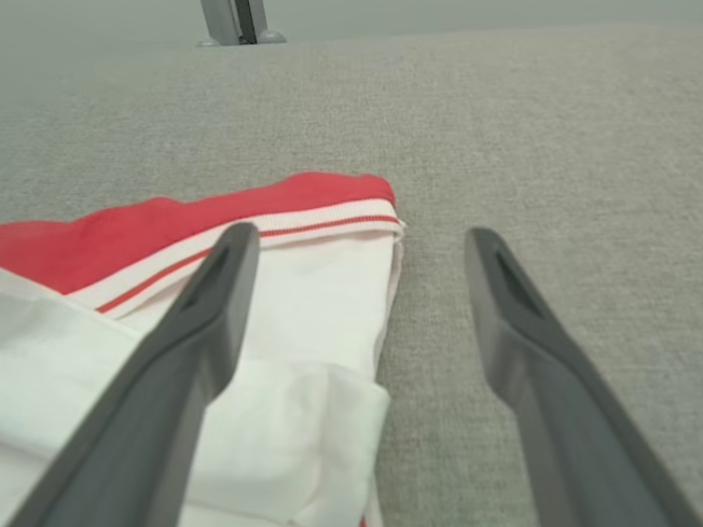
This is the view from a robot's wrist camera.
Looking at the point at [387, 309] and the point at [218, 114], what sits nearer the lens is the point at [387, 309].
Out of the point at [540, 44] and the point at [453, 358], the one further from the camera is the point at [540, 44].
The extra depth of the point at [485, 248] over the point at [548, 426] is three centimetres.
